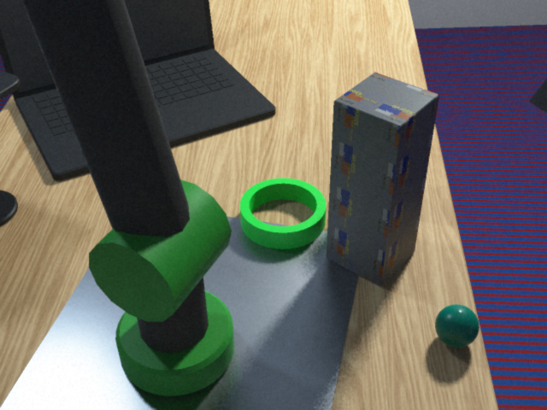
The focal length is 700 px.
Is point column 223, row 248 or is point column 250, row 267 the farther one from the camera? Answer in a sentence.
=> Comparing point column 223, row 248 with point column 250, row 267, the object at greater depth is point column 250, row 267.
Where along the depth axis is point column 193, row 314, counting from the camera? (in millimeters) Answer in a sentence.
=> The z-distance from the camera to point column 193, row 314 is 592 mm.
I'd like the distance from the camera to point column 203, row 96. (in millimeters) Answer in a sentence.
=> The distance from the camera to point column 203, row 96 is 991 mm.
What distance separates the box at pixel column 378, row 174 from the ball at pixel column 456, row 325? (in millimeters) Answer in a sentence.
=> The box at pixel column 378, row 174 and the ball at pixel column 456, row 325 are 153 mm apart.
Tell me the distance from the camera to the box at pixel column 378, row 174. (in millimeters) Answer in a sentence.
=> Relative to the camera, the box at pixel column 378, row 174 sits at a depth of 636 mm.
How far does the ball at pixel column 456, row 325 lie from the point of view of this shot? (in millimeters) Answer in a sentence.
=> Seen from the camera, the ball at pixel column 456, row 325 lies at a depth of 629 mm.
